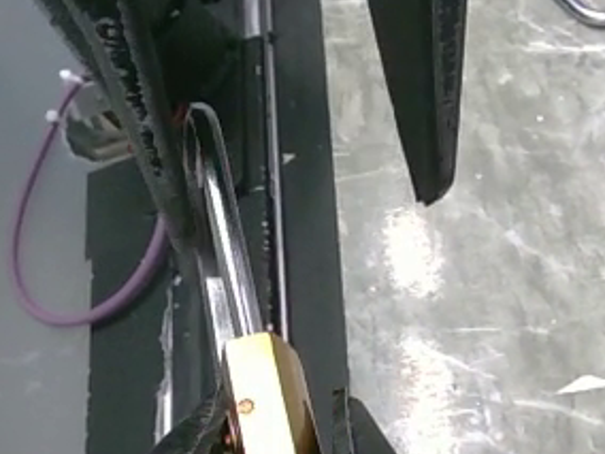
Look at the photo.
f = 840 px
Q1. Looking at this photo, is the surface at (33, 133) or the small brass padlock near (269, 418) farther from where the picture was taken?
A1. the surface at (33, 133)

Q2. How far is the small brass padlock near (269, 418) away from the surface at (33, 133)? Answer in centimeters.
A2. around 52.5 centimetres

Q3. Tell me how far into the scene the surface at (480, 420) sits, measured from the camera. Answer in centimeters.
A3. around 38.9 centimetres

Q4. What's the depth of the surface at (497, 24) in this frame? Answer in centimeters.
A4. around 48.7 centimetres

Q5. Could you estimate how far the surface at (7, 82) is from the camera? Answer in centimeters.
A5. around 63.6 centimetres

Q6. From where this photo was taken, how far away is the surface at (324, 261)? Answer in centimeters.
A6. around 46.6 centimetres

